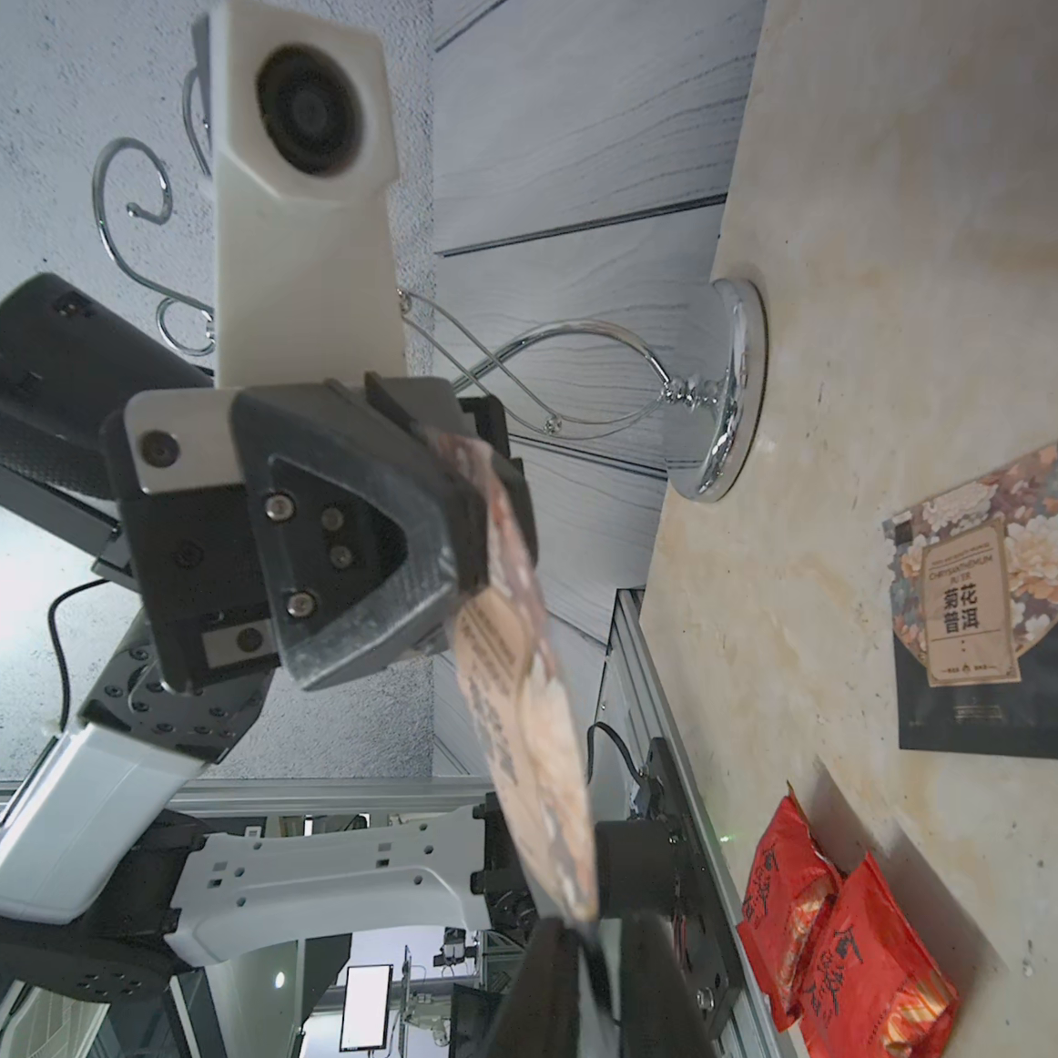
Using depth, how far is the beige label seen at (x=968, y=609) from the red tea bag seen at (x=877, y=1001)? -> 14 cm
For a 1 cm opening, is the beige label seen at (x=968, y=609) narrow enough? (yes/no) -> No
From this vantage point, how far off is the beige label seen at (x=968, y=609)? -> 22 cm
